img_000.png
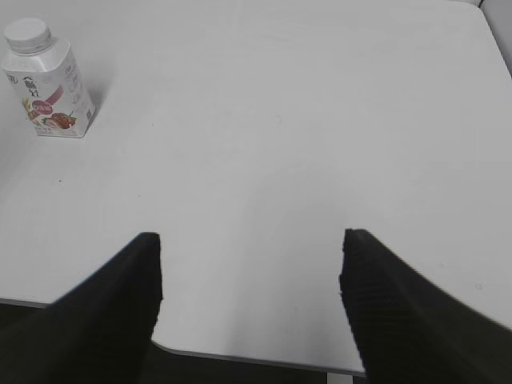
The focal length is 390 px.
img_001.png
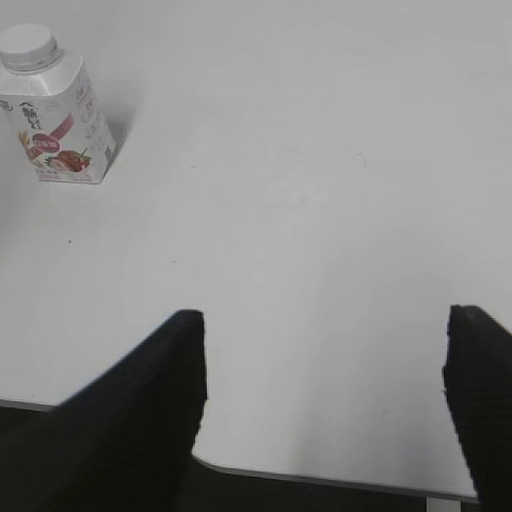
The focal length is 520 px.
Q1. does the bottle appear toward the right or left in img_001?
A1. left

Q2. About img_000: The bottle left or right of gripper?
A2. left

